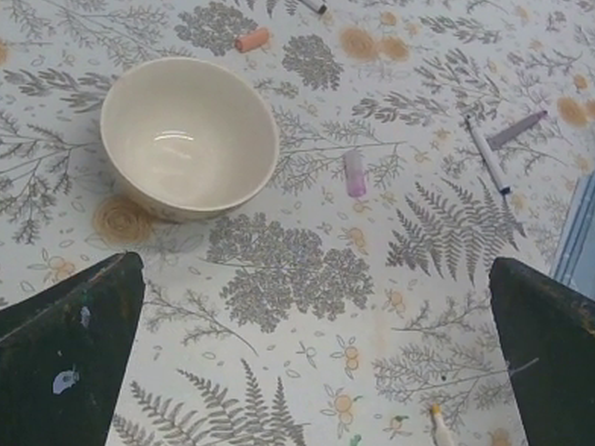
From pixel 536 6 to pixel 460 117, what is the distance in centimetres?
24.1

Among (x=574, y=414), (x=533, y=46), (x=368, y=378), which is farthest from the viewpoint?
(x=533, y=46)

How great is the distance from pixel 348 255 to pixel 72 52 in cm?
26.3

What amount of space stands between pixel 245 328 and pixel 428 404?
0.490ft

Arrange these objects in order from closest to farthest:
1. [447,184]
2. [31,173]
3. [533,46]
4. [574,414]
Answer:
[574,414] < [31,173] < [447,184] < [533,46]

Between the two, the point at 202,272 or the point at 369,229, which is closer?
the point at 202,272

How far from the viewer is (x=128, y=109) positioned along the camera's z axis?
397mm

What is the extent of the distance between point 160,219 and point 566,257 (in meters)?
0.37

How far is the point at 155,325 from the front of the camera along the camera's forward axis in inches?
15.60

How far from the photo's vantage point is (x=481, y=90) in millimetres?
602

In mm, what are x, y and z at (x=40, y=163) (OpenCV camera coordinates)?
(-175, -41, 411)

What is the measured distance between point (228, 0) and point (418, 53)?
7.73 inches

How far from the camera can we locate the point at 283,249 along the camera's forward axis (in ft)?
1.48

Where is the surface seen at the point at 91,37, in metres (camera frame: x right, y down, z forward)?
(-0.160, -0.145, 0.464)

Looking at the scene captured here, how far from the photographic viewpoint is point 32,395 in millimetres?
98

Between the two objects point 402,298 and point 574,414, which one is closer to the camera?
point 574,414

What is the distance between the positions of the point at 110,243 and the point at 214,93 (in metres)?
0.13

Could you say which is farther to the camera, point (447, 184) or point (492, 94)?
point (492, 94)

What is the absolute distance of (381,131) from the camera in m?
0.53

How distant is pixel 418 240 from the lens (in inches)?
19.63

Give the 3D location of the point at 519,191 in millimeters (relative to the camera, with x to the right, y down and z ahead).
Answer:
(214, -30, 564)

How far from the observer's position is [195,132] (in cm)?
43.5

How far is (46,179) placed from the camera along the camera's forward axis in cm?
40.8
